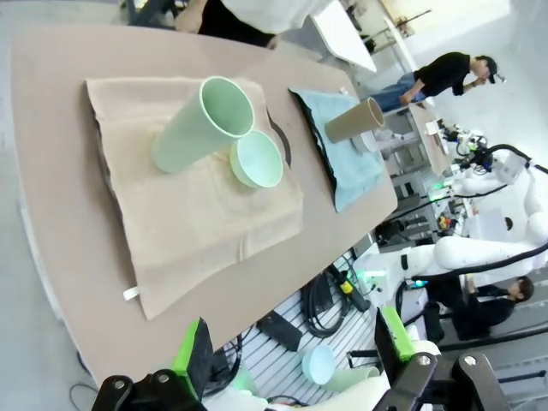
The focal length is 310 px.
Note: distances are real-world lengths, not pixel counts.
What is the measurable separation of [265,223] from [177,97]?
27.9 centimetres

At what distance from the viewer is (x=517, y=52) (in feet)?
9.748

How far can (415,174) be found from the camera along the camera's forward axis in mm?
2418

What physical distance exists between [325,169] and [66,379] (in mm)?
1116

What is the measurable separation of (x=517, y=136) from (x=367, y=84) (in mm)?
2242

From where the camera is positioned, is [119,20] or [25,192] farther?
[119,20]

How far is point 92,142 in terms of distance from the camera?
389 millimetres

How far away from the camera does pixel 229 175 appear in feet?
1.828

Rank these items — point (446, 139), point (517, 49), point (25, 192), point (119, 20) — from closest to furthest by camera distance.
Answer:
point (25, 192), point (119, 20), point (446, 139), point (517, 49)

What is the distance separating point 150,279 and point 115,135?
21.6 cm

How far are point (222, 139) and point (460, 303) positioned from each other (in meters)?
2.819

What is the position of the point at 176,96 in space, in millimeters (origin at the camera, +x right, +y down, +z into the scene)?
(-170, -202, 509)

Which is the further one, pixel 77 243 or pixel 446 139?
pixel 446 139

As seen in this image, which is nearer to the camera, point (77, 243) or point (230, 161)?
point (77, 243)

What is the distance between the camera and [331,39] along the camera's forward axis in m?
1.255

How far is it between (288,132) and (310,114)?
0.104 meters

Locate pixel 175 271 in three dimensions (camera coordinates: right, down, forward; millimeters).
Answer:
(-144, 91, 442)

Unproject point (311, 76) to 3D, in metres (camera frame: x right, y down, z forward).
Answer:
(0.124, -0.431, 0.937)

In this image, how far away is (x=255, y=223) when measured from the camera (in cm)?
55.5

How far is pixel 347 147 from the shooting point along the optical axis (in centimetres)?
95.1

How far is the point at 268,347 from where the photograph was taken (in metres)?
0.713

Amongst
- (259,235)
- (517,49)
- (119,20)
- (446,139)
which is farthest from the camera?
(517,49)

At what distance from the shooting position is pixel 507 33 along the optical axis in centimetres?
285.8
